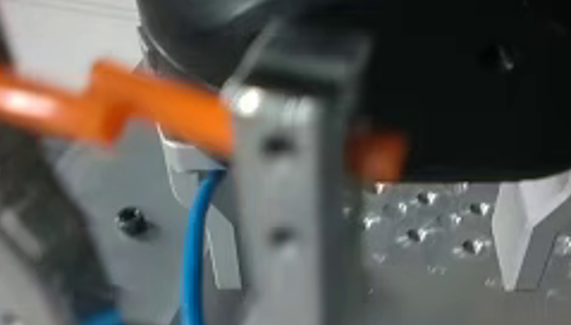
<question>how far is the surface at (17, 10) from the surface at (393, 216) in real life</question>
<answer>1.64 m.</answer>
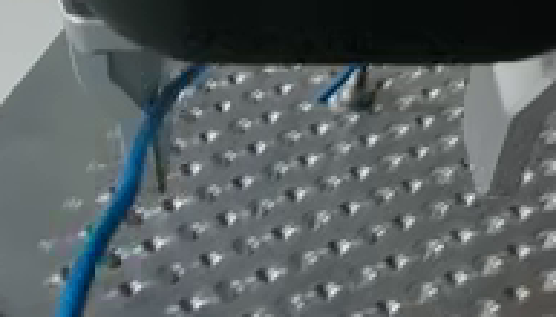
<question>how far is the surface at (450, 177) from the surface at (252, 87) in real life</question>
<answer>0.09 m.</answer>
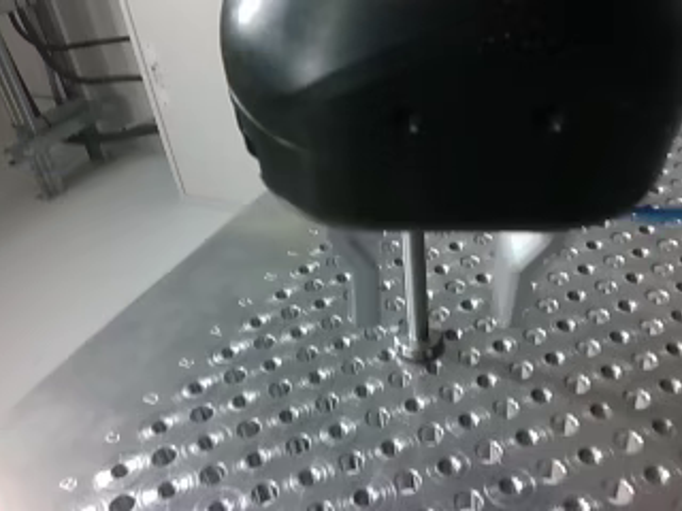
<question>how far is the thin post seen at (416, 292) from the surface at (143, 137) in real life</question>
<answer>2.04 m.</answer>
